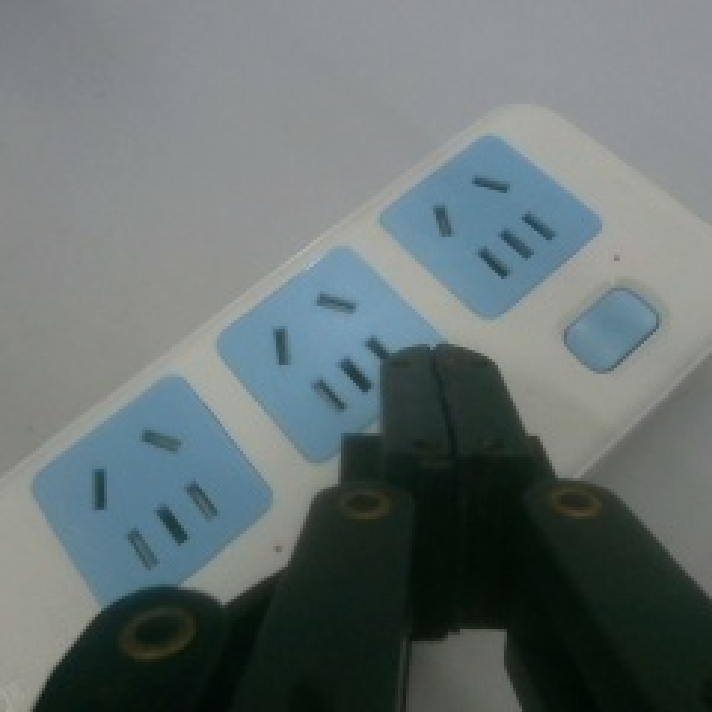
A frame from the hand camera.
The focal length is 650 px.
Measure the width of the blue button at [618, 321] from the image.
roughly 0.012 m
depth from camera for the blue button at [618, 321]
Its depth is about 0.122 m.
